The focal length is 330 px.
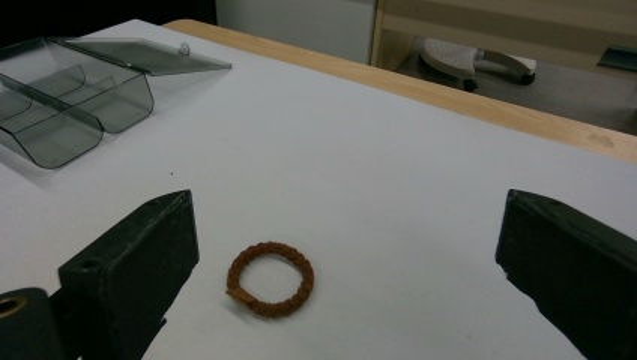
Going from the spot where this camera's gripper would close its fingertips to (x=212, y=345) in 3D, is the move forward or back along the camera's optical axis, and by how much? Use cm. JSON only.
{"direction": "forward", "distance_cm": 6.6}

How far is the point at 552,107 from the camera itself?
1.462m

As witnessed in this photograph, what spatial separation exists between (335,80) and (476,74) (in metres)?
1.583

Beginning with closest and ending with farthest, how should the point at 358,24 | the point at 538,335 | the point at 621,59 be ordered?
1. the point at 538,335
2. the point at 621,59
3. the point at 358,24

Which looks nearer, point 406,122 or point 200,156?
point 200,156

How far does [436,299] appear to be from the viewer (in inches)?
7.81

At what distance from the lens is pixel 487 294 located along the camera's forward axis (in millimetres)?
201

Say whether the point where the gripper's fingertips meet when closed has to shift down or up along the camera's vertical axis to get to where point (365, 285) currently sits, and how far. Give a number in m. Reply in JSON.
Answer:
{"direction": "down", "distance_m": 0.060}

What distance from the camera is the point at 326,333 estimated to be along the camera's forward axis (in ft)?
0.601

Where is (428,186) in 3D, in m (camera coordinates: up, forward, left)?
(-0.006, 0.270, -0.092)

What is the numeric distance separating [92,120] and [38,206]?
85 millimetres

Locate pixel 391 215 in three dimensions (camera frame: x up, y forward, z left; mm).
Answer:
(-27, 247, -55)

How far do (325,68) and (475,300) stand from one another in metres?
0.360

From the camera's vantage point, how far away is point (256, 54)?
45.5 cm

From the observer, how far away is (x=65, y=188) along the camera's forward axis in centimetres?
26.6

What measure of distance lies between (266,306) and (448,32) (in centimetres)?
130.5

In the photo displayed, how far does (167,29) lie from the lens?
528 millimetres

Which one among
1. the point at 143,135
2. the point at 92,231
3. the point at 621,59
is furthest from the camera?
the point at 621,59

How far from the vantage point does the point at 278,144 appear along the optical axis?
0.309 m

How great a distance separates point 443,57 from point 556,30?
603 mm

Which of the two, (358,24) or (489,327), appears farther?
(358,24)

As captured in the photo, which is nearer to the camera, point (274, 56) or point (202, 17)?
point (274, 56)

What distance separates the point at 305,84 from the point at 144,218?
13.61 inches

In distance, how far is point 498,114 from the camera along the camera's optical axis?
380 mm

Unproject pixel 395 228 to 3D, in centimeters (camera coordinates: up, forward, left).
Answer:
(-3.6, 23.8, -5.7)

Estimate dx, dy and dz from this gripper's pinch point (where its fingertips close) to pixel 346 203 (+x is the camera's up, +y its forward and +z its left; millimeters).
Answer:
(-12, 144, -13)

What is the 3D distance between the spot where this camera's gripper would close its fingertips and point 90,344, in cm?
7.7
